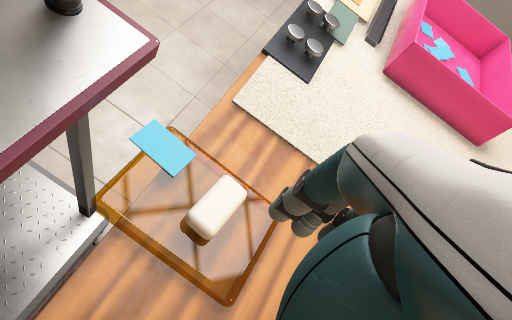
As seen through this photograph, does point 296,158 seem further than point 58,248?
No

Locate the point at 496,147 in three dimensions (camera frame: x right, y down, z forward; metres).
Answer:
(0.771, -0.040, 1.184)

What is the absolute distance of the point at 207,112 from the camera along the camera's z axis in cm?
168.7

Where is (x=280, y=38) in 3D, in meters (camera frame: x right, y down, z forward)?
(0.062, -0.309, 0.938)

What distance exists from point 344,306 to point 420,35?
1.458 m

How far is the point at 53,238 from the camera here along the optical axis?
101.7 centimetres

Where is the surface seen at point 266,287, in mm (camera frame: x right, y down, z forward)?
(17, 208, 601)

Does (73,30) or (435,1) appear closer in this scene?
(73,30)

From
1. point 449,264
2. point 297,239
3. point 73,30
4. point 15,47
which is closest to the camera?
point 449,264

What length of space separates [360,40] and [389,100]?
0.229m

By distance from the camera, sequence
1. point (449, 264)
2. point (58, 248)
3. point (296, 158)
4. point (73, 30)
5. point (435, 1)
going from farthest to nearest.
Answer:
point (435, 1) > point (58, 248) > point (296, 158) > point (73, 30) > point (449, 264)

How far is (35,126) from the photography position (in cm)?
42.0

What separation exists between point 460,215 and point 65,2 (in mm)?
568

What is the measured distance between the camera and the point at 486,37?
1.406 meters

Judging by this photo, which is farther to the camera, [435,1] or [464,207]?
[435,1]

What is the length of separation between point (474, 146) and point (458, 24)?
22.50 inches

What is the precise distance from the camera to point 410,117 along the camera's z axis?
104.2 cm

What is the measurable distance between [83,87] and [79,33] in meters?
0.094

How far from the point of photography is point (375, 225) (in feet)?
0.294

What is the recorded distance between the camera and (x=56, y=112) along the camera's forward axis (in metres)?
0.440

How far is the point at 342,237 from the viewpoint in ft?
0.296

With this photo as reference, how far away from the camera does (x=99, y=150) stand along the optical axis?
136.4 cm

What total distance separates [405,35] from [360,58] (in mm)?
175
